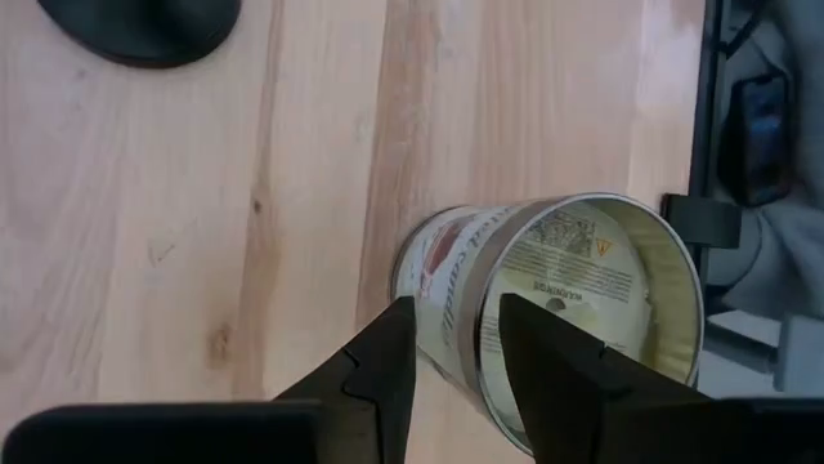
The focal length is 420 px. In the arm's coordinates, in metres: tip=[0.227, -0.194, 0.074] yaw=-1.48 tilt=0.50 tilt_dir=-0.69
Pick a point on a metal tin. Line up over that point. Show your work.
Metal tin: pixel (456, 250)
Where the gripper would land: (369, 277)
Gap right in the image ≈ 0.011 m
Gap up in the image ≈ 0.014 m
Image right, in the arm's axes = (cos(yaw), sin(yaw)) = (cos(-1.48), sin(-1.48)) = (0.091, -0.996)
Image up, in the arm's axes = (-sin(yaw), cos(yaw)) = (0.996, 0.091)
Move = gap right * image right + gap up * image up = 0.011 * (0.091, -0.996) + 0.014 * (0.996, 0.091) = (0.015, -0.010) m
Goal = tip + move = (0.227, -0.194) + (0.015, -0.010) = (0.242, -0.204) m
Distance to move = sqrt(0.015^2 + (-0.010)^2) = 0.018 m
Lined up to begin with (within 0.02 m)? 0.018 < 0.02, so yes
